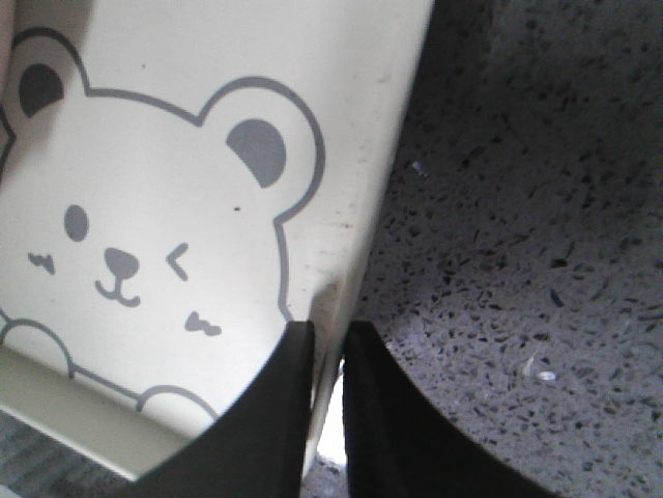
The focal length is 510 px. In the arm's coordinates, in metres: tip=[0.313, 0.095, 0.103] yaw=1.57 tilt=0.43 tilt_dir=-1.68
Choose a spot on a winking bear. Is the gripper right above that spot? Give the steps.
Winking bear: pixel (124, 249)
Spot straight below the gripper: (336, 356)
Offset right in the image ≈ -0.078 m
Offset up in the image ≈ 0.009 m
Image right, in the arm's axes = (cos(yaw), sin(yaw)) = (cos(1.57), sin(1.57)) = (0.001, 1.000)
Image up, in the arm's axes = (-sin(yaw), cos(yaw)) = (-1.000, 0.001)
Move = offset right × image right + offset up × image up = -0.078 × (0.001, 1.000) + 0.009 × (-1.000, 0.001) = (-0.009, -0.078) m
Goal = tip + move = (0.313, 0.095) + (-0.009, -0.078) = (0.304, 0.017) m
Distance to move = √((-0.009)² + (-0.078)²) = 0.079 m
Lined up (within 0.02 m)? 0.079 ≥ 0.02, so no
